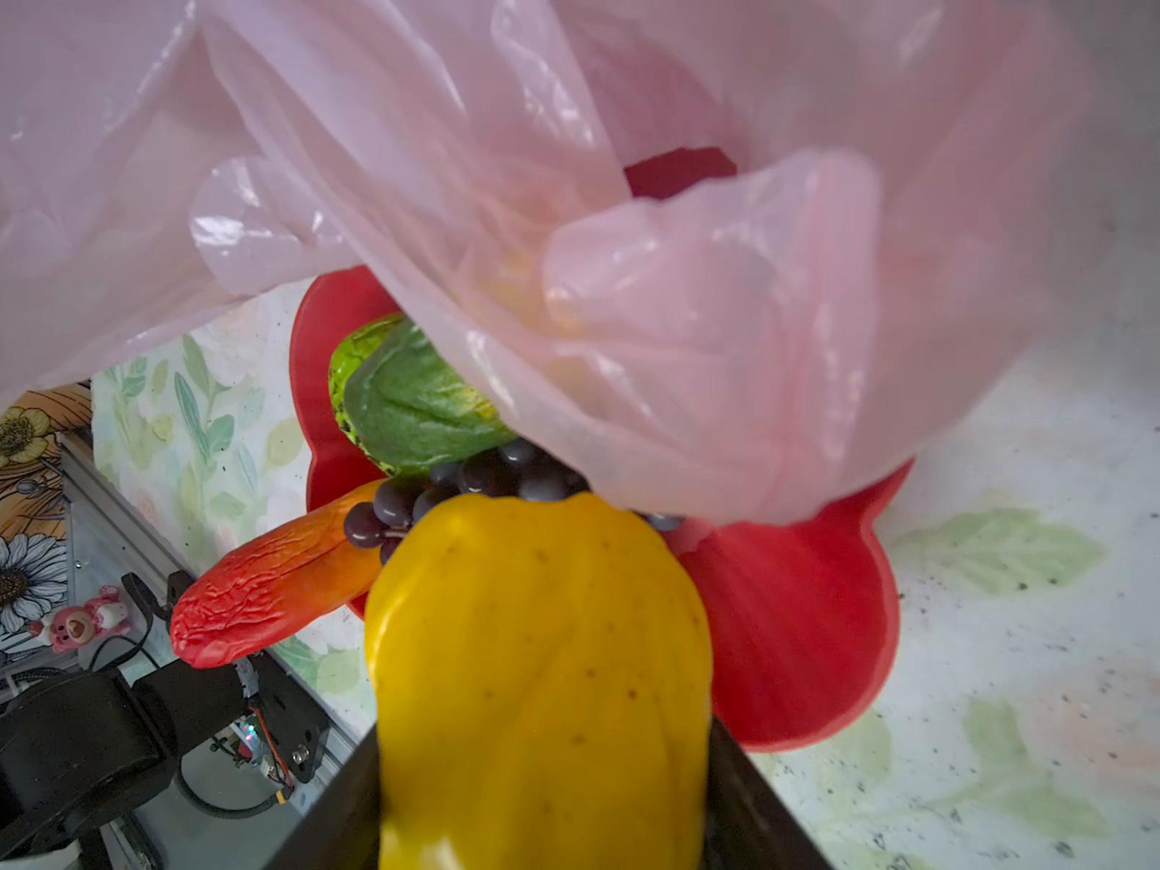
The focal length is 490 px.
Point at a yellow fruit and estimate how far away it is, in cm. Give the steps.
Pixel: (537, 602)
Opposite edges: (373, 681), (710, 681)
Size in pixels = 710 - 373 = 337 px
Physical size ~ 5.4 cm
Distance = focal length * physical size / size in pixels = 490 * 5.4 / 337 = 7.9 cm
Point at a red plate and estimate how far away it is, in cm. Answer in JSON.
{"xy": [800, 624], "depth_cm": 16.5}
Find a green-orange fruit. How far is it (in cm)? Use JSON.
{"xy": [423, 406], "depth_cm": 13.4}
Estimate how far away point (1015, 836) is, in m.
0.175
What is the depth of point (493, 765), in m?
0.066
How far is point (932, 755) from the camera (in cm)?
18.3
